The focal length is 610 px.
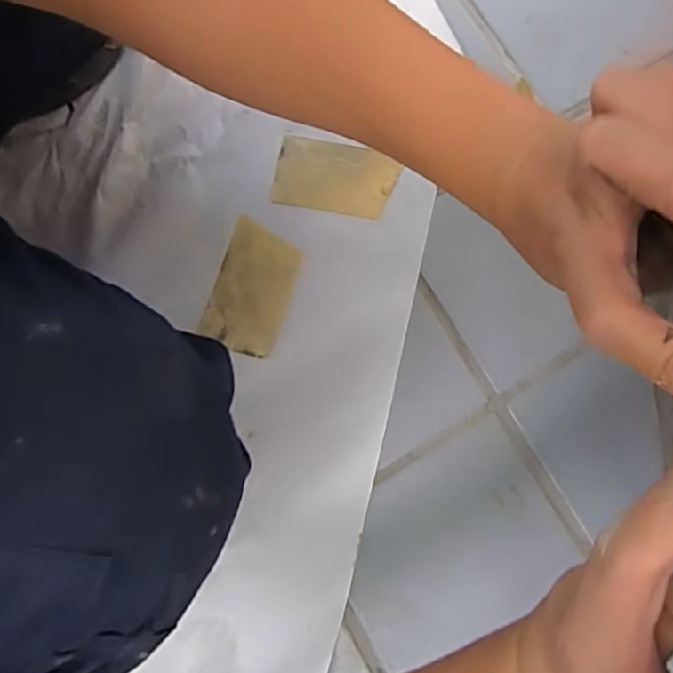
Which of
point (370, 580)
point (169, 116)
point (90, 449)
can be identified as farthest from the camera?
point (169, 116)

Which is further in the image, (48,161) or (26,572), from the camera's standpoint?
(48,161)

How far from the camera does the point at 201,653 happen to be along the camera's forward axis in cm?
56.9

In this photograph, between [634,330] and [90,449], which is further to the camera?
[90,449]

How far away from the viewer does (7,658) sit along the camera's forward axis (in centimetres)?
23.5

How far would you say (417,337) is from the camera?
590mm

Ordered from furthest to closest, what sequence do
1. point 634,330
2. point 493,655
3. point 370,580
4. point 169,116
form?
point 169,116, point 370,580, point 493,655, point 634,330

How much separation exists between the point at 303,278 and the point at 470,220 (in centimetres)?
17.8

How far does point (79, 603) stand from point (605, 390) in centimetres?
46.4

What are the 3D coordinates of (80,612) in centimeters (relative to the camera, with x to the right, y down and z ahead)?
(-8.5, 9.2, 23.5)

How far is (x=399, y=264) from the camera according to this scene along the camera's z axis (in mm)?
589

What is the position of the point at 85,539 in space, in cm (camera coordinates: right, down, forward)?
(-8.0, 6.5, 22.3)

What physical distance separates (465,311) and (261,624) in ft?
1.105

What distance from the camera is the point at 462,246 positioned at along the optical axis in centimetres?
60.6

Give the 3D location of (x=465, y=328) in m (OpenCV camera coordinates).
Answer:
(0.134, -0.011, 0.605)

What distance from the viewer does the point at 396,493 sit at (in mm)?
580

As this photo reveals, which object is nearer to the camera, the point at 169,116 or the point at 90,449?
the point at 90,449

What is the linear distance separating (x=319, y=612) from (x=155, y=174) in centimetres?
43.8

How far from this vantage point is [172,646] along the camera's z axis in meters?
0.576

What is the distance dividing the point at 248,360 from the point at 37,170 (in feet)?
0.955

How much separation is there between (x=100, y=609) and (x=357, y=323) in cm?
38.6

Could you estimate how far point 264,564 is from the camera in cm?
57.8

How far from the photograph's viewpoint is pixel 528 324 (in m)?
0.581
